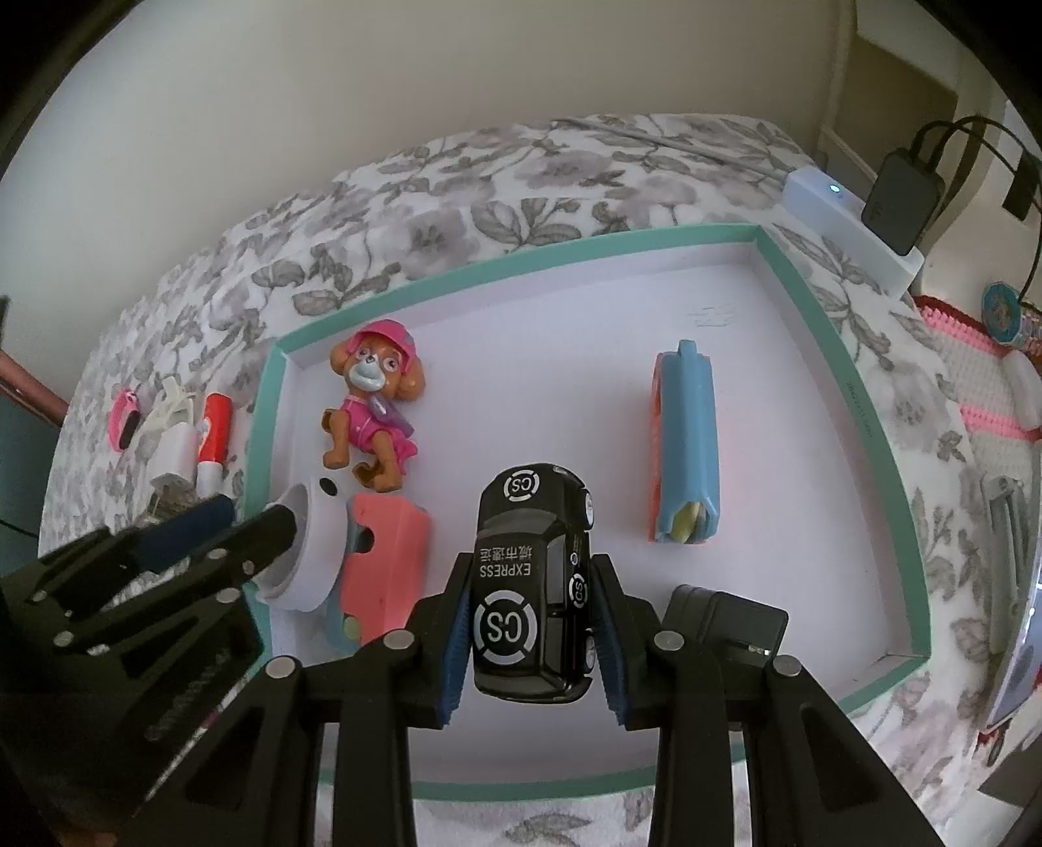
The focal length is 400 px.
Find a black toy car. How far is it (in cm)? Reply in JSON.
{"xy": [534, 580], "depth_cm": 9.5}
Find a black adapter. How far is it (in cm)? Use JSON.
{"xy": [729, 625], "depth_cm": 9.2}
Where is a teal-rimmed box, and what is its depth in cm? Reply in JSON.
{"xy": [812, 309], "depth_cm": 14.9}
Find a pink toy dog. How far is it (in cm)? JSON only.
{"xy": [374, 410], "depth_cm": 16.4}
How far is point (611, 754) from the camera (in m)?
0.12
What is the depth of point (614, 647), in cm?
7.5
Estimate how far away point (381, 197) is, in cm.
28.5
